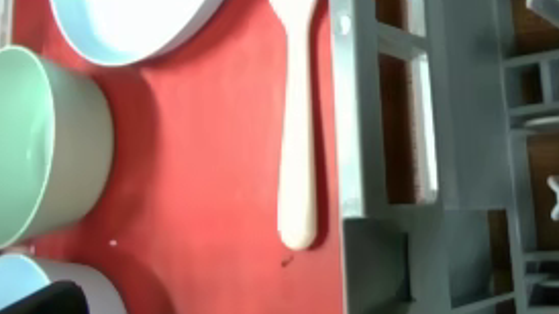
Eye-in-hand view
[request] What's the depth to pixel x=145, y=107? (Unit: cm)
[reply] 40.7 centimetres
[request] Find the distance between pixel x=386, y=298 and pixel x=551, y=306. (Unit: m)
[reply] 0.080 metres
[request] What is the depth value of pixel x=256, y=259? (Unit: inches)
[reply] 13.4 inches
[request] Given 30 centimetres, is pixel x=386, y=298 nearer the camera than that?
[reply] yes
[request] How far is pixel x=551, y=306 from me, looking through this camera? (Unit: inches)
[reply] 9.0 inches
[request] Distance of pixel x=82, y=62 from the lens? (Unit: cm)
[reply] 45.7 centimetres
